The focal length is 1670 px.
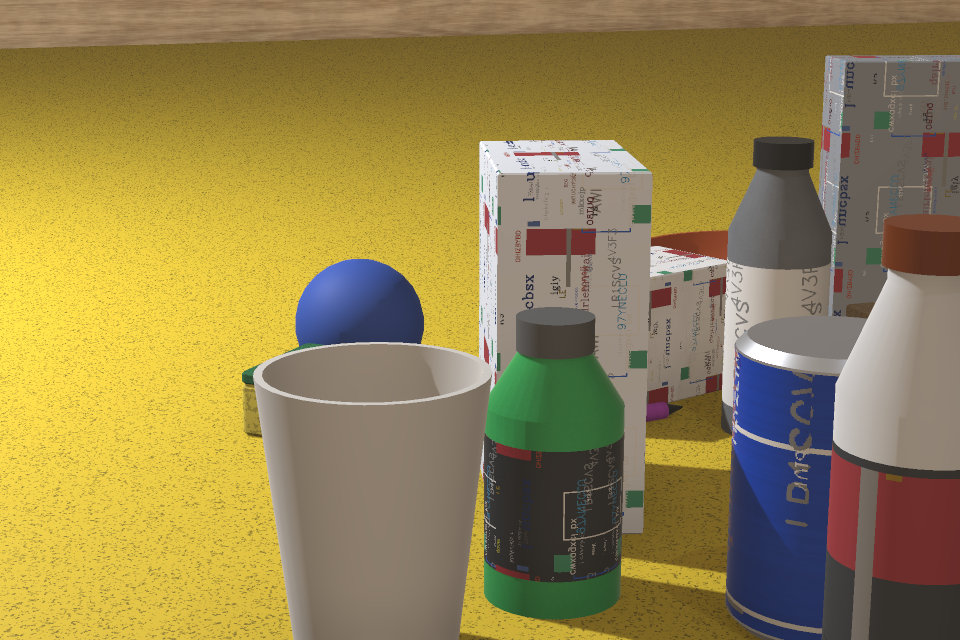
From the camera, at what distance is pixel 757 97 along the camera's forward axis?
2477 millimetres

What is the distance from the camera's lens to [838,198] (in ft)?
3.13

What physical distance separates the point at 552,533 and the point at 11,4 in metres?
2.97

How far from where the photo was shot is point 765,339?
1.981 feet

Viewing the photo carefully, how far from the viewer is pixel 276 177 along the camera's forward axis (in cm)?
170.4

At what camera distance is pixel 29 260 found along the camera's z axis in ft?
4.23

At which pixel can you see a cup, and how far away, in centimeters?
[374,484], 54.8 centimeters

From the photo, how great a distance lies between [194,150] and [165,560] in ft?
4.13

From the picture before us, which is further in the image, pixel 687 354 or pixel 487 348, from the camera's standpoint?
pixel 687 354

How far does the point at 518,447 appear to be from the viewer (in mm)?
621

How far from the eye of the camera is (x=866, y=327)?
0.51 metres

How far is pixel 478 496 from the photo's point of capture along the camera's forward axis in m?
0.77

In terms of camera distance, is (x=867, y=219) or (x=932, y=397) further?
(x=867, y=219)

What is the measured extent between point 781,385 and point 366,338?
0.36m

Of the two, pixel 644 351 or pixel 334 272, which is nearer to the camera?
pixel 644 351

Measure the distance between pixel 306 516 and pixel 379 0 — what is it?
320.0 centimetres

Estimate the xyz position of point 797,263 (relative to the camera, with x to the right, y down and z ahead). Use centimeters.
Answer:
(15.6, -2.8, 82.4)

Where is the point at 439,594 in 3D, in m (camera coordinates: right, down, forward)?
(-0.014, 0.094, 0.573)
